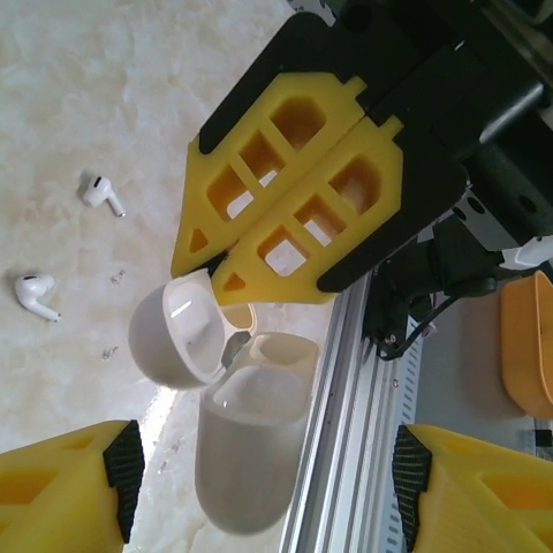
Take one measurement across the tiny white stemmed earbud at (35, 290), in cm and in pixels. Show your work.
Actual size ≈ 2.5 cm
Edge pixels: (33, 275), (40, 315)
Apparent size = √((40 − 33)² + (315 − 275)²) = 41 px
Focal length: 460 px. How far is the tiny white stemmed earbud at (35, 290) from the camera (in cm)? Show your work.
Distance from the camera = focal length × actual size ÷ apparent size = 460 × 2.5 ÷ 41 = 28.0 cm
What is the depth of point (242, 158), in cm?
10.7
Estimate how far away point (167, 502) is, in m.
0.30
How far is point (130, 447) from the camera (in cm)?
8.6
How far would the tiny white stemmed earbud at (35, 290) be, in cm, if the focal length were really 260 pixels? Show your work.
Distance from the camera = focal length × actual size ÷ apparent size = 260 × 2.5 ÷ 41 = 15.9 cm
